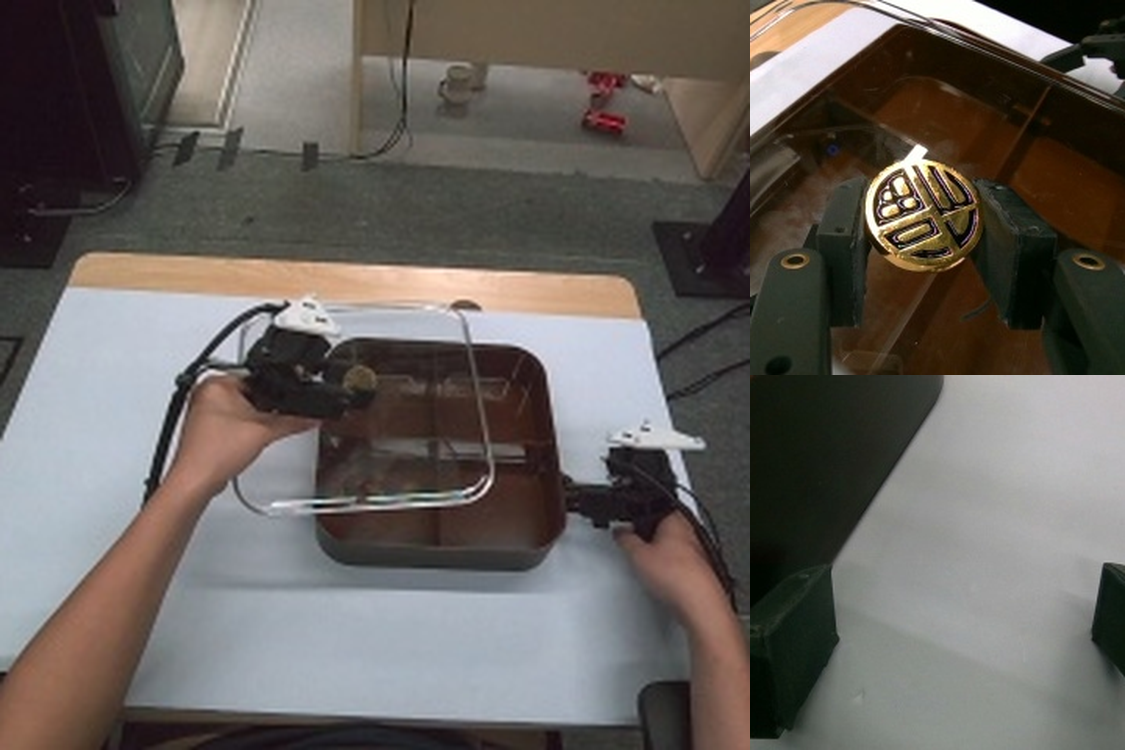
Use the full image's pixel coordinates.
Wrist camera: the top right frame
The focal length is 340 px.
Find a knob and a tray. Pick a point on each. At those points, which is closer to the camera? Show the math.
Knob: at (922, 216), depth ≈ 9.1 cm
Tray: at (1066, 180), depth ≈ 27.5 cm
Comparison: 9.1 < 27.5
Closer: knob
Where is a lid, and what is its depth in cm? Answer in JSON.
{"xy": [753, 100], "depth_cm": 29.1}
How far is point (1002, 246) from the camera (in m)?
0.079
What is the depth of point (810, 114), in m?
0.224
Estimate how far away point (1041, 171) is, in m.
0.277
